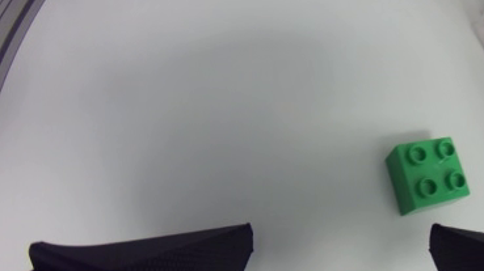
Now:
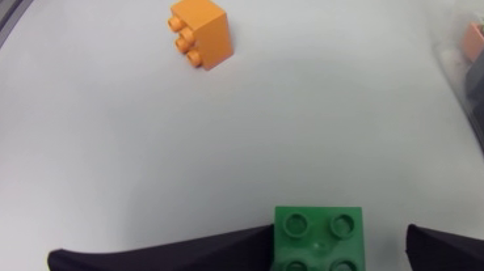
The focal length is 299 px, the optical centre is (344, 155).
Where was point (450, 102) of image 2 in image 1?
out of view
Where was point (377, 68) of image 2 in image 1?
[432, 42]
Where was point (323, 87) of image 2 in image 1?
[396, 56]
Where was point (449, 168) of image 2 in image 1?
out of view
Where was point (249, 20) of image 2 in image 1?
[319, 0]
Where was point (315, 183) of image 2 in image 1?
[407, 130]
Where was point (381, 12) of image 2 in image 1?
out of view
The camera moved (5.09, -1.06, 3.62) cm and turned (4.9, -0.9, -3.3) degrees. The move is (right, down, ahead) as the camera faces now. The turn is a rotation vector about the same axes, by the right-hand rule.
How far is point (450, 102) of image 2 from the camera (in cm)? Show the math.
Match in image 1: out of view, so can't triangulate
Depth by eye ~ 16.2 cm
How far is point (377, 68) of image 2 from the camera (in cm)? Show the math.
Match in image 1: (432, 42)
Lens distortion: too large to triangulate
Depth by eye ~ 16.4 cm
